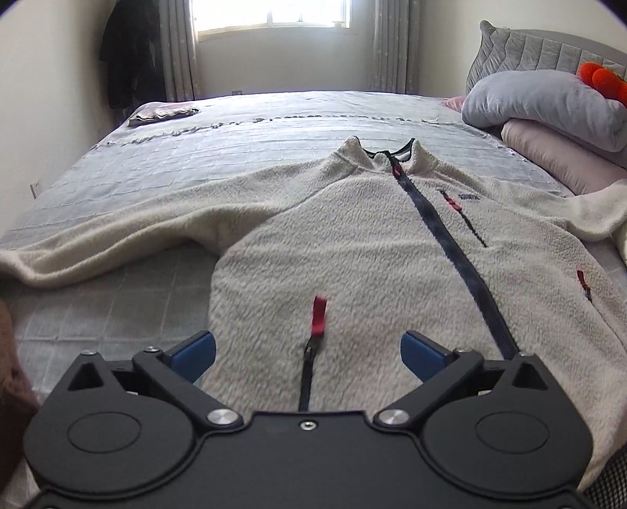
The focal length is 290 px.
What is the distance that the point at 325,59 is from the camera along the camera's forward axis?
2025 mm

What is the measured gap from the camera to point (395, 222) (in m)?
0.375

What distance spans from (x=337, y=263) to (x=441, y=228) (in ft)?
0.565

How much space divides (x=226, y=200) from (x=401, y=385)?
34.8cm

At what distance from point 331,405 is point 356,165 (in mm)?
418

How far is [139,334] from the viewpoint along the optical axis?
24.8 centimetres

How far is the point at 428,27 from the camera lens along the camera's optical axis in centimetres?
173.2

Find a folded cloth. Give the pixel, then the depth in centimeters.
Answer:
(162, 114), 96.8 centimeters

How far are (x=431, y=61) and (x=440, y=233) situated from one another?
2.447 m

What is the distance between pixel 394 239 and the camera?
345mm

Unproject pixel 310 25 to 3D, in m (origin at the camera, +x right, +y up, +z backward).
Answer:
(0.019, 2.025, -1.839)

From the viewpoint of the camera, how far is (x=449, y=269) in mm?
303

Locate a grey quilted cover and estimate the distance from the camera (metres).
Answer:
(243, 141), 0.670 metres

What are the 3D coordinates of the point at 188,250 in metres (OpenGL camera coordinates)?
(-0.151, 0.017, -0.345)

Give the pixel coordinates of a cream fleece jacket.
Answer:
(372,266)

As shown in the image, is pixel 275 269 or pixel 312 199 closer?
pixel 275 269

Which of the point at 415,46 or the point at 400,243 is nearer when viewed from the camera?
the point at 400,243

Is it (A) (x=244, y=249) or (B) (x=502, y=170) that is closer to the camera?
(A) (x=244, y=249)

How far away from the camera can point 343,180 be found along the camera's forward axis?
1.464ft

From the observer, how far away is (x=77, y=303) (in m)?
0.270
